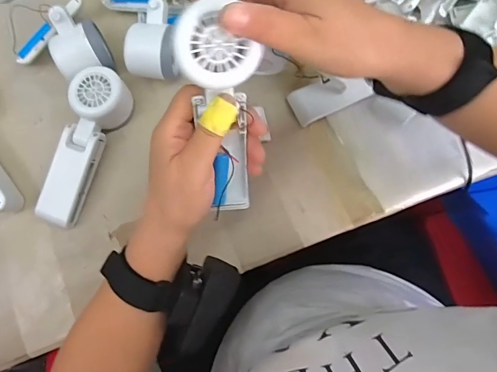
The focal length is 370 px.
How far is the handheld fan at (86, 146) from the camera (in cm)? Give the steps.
Edge pixels: (109, 67), (63, 228)
Physical span ≈ 17.9 cm
Span in the image = √((109 - 63)² + (228 - 67)²) = 167 px
Distance from the camera = focal length · physical span / span in the image = 370 · 17.9 / 167 = 39.7 cm
